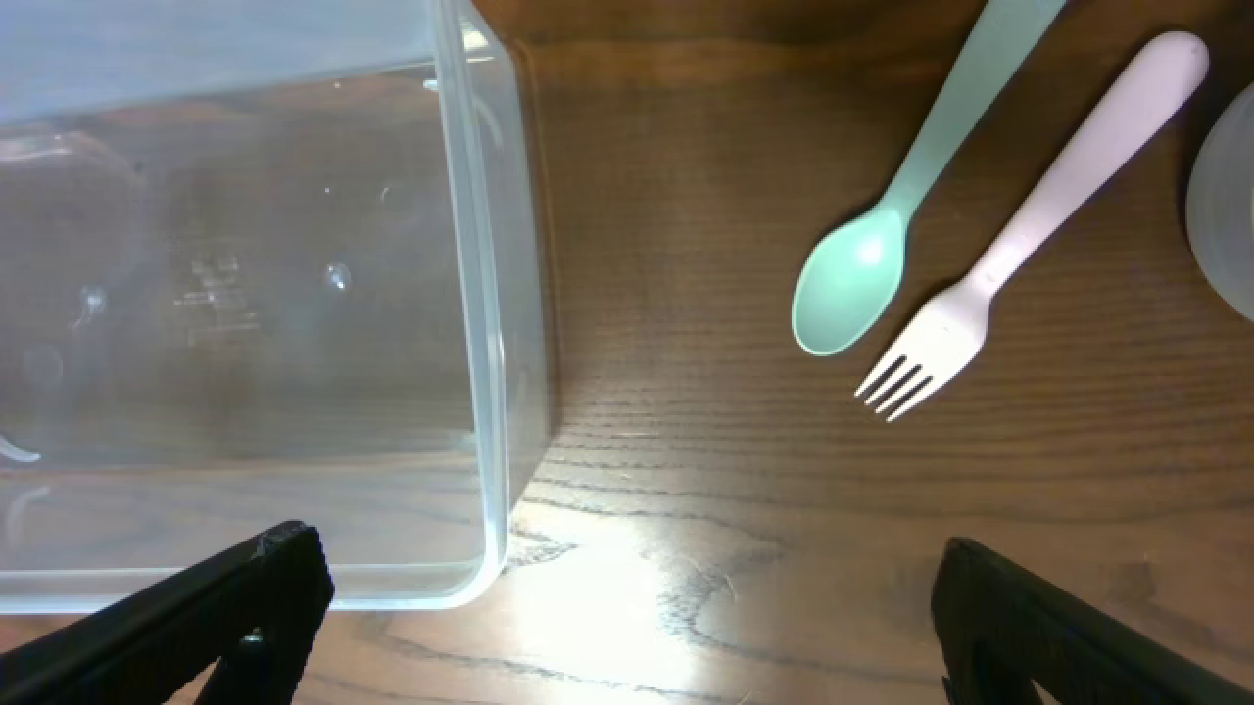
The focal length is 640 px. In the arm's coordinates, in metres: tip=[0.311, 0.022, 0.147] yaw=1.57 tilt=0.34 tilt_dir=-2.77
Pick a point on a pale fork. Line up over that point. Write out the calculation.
Pale fork: at (937, 343)
Spot straight below the gripper: (674, 394)
Error right in the image ~ 0.095 m
Error up in the image ~ 0.023 m
Image right, in the arm's axes = (cos(yaw), sin(yaw)) = (cos(1.57), sin(1.57)) = (0.001, 1.000)
Image up, in the arm's axes = (-sin(yaw), cos(yaw)) = (-1.000, 0.001)
Move = error right * image right + error up * image up = 0.095 * (0.001, 1.000) + 0.023 * (-1.000, 0.001) = (-0.023, 0.095) m
New position = tip + move = (0.311, 0.022) + (-0.023, 0.095) = (0.288, 0.117) m
Distance to move = sqrt((-0.023)**2 + 0.095**2) = 0.098 m
Already lined up (within 0.02 m)? 0.098 >= 0.02, so no
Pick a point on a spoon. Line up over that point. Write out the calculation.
Spoon: at (851, 273)
Spot straight below the gripper: (674, 394)
Error right in the image ~ 0.064 m
Error up in the image ~ 0.048 m
Image right, in the arm's axes = (cos(yaw), sin(yaw)) = (cos(1.57), sin(1.57)) = (0.001, 1.000)
Image up, in the arm's axes = (-sin(yaw), cos(yaw)) = (-1.000, 0.001)
Move = error right * image right + error up * image up = 0.064 * (0.001, 1.000) + 0.048 * (-1.000, 0.001) = (-0.048, 0.064) m
New position = tip + move = (0.311, 0.022) + (-0.048, 0.064) = (0.263, 0.086) m
Distance to move = sqrt((-0.048)**2 + 0.064**2) = 0.080 m
Already lined up (within 0.02 m)? 0.080 >= 0.02, so no
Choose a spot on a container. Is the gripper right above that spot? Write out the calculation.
Container: at (271, 322)
Spot straight below the gripper: (674, 394)
Error right in the image ~ -0.173 m
Error up in the image ~ 0.026 m
Image right, in the arm's axes = (cos(yaw), sin(yaw)) = (cos(1.57), sin(1.57)) = (0.001, 1.000)
Image up, in the arm's axes = (-sin(yaw), cos(yaw)) = (-1.000, 0.001)
Move = error right * image right + error up * image up = -0.173 * (0.001, 1.000) + 0.026 * (-1.000, 0.001) = (-0.026, -0.173) m
New position = tip + move = (0.311, 0.022) + (-0.026, -0.173) = (0.285, -0.151) m
Distance to move = sqrt((-0.026)**2 + (-0.173)**2) = 0.175 m
Lined up (within 0.02 m)? 0.175 >= 0.02, so no
